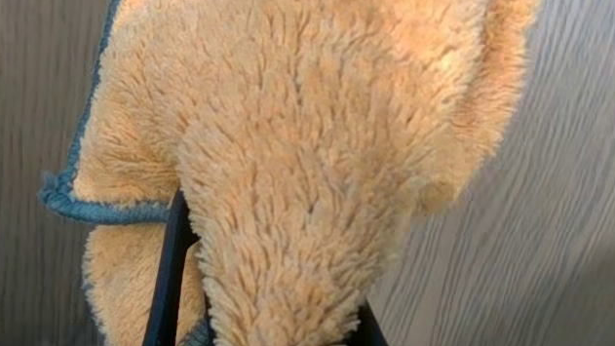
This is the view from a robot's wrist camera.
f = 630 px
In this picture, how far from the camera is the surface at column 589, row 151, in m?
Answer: 0.506 m
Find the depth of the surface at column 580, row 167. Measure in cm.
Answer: 51.0 cm
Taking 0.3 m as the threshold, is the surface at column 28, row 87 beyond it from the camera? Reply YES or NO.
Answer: YES
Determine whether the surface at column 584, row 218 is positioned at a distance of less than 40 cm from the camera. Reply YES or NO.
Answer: NO
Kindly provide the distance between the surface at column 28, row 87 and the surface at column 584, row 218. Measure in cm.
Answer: 43.5 cm
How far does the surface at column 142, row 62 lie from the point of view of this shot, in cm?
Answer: 11.8 cm
